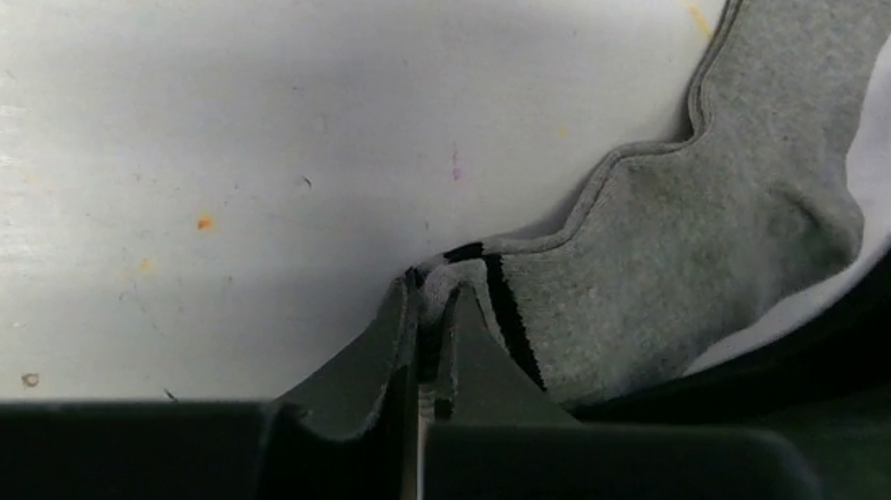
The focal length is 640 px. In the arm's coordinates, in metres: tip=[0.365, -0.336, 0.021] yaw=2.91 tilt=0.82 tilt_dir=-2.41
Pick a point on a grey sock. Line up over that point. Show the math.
Grey sock: pixel (685, 236)
Spot straight below the gripper: (421, 283)
Offset right in the image ≈ 0.082 m
Offset up in the image ≈ 0.004 m
Image right, in the arm's axes = (cos(yaw), sin(yaw)) = (cos(2.91), sin(2.91)) = (-0.973, 0.230)
Image up, in the arm's axes = (-sin(yaw), cos(yaw)) = (-0.230, -0.973)
Move = offset right × image right + offset up × image up = 0.082 × (-0.973, 0.230) + 0.004 × (-0.230, -0.973) = (-0.081, 0.015) m
Target = tip + move = (0.365, -0.336) + (-0.081, 0.015) = (0.284, -0.321) m
Distance to move = √((-0.081)² + 0.015²) = 0.082 m
Lined up to begin with (within 0.02 m)? 0.082 ≥ 0.02, so no
